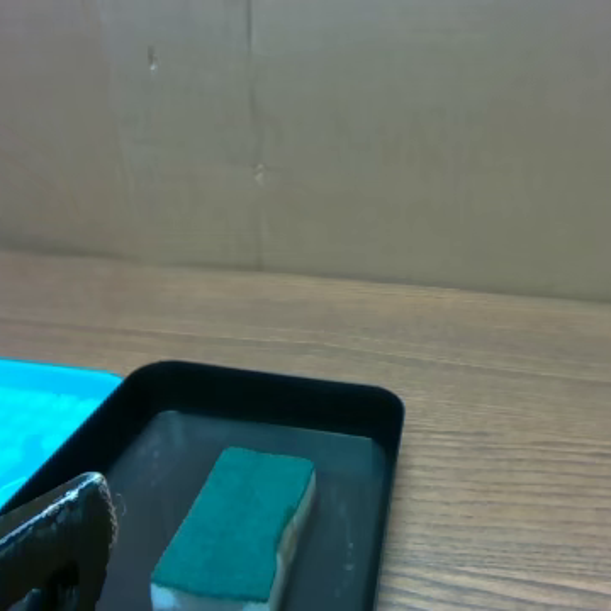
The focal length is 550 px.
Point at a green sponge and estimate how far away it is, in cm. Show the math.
Location: (226, 560)
Edge pixels: (183, 519), (292, 555)
Size in the image = sqrt((292 - 183)^2 + (555 - 519)^2) = 115 px
Actual size: about 5.8 cm
Distance = focal length * actual size / size in the image = 550 * 5.8 / 115 = 27.7 cm
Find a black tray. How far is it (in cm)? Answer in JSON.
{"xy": [184, 409], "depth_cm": 39.4}
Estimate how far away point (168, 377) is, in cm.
38.2
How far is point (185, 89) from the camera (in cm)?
54.6
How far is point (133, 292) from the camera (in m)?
0.572
